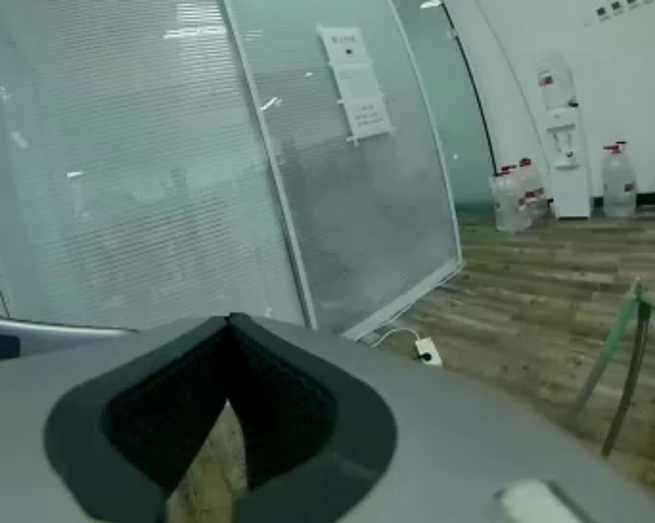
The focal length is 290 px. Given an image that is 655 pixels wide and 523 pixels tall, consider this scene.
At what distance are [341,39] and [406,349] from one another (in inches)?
67.06

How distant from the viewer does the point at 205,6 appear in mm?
906

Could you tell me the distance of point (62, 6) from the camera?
0.526m

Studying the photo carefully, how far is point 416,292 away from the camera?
78.21 inches

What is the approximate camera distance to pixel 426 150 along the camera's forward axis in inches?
74.21

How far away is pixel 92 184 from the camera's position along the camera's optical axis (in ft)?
2.694

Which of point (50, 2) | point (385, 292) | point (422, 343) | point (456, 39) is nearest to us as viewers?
point (50, 2)

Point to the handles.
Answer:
(632,366)

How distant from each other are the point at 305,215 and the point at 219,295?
559 millimetres

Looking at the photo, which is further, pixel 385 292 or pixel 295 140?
pixel 385 292

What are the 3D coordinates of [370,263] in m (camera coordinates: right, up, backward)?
(0.244, -0.013, -1.727)

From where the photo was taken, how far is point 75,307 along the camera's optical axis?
87.0cm

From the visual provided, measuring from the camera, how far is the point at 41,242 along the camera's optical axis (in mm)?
742

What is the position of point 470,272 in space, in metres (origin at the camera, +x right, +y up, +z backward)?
(0.989, -0.108, -2.091)

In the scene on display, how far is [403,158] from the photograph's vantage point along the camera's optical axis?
5.776ft

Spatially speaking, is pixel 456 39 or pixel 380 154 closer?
pixel 380 154

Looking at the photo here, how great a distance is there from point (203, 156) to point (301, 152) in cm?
49.0

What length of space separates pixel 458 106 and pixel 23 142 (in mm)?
3069
